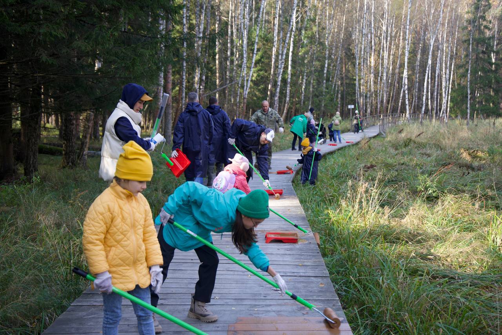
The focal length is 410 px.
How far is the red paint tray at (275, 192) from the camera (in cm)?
891.4
